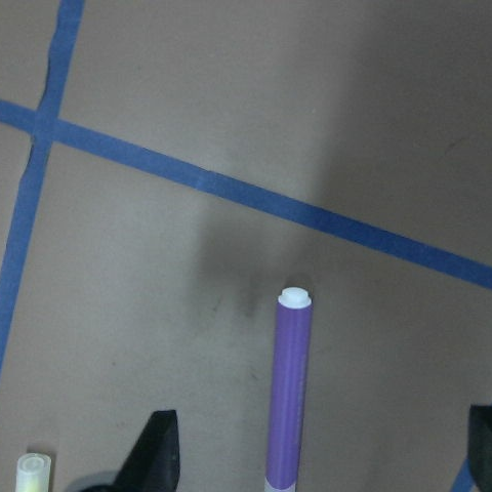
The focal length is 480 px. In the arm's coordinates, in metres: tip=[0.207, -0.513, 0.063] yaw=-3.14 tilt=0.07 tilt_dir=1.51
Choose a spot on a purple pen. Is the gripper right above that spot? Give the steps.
Purple pen: pixel (293, 308)
Where the gripper would land: (311, 346)
Gap right in the image ≈ -0.008 m
Gap up in the image ≈ 0.022 m
Image right, in the arm's axes = (cos(yaw), sin(yaw)) = (cos(-3.14), sin(-3.14)) = (-1.000, -0.002)
Image up, in the arm's axes = (-sin(yaw), cos(yaw)) = (0.002, -1.000)
Move = gap right × image right + gap up × image up = -0.008 × (-1.000, -0.002) + 0.022 × (0.002, -1.000) = (0.008, -0.022) m
Goal = tip + move = (0.207, -0.513) + (0.008, -0.022) = (0.215, -0.535) m
Distance to move = √(0.008² + (-0.022)²) = 0.023 m
Lined up (within 0.02 m)? 0.023 ≥ 0.02, so no
